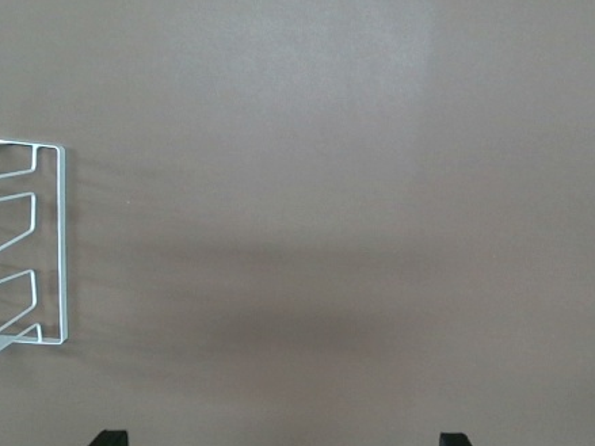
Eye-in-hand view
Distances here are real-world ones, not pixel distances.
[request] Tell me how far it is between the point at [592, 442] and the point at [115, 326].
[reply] 24.1 inches
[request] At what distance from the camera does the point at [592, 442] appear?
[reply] 25.3 inches
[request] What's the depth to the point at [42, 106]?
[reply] 22.7 inches
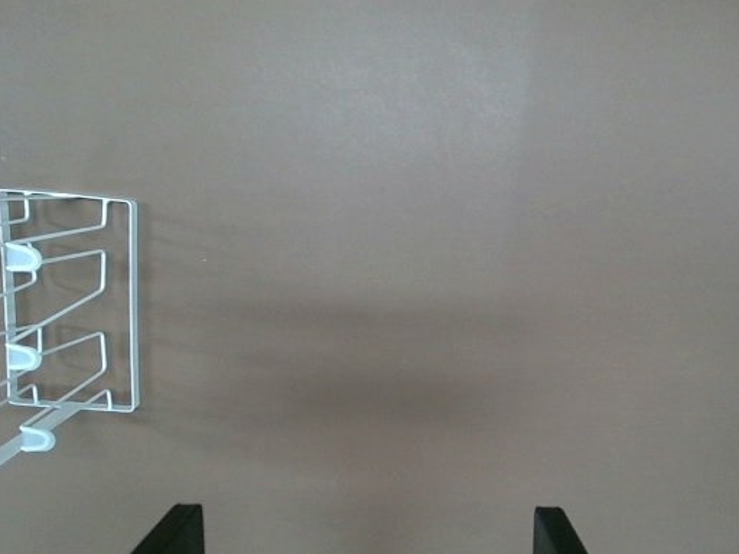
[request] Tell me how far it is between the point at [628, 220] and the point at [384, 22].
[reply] 12.5 inches
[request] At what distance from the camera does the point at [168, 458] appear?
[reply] 25.2 inches
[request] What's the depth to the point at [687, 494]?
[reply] 24.5 inches
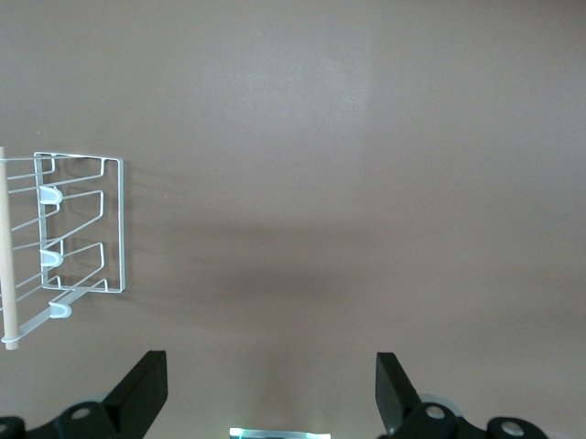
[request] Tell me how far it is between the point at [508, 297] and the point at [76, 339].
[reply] 31.0 inches
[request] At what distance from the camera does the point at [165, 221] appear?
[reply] 23.4 inches
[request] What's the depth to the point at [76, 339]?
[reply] 25.1 inches
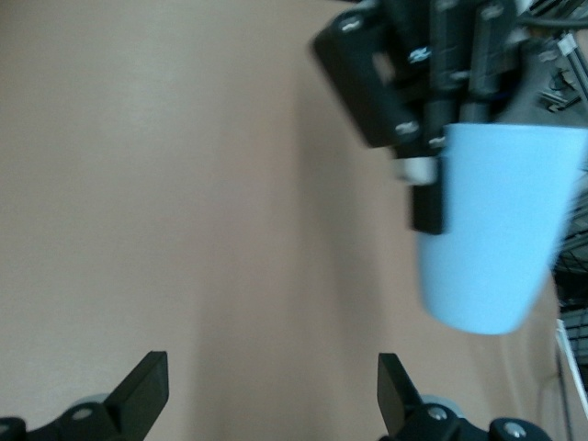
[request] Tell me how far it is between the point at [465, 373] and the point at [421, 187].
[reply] 20.4 inches
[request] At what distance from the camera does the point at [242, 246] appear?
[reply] 20.9 inches
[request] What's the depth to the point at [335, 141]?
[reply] 27.3 inches
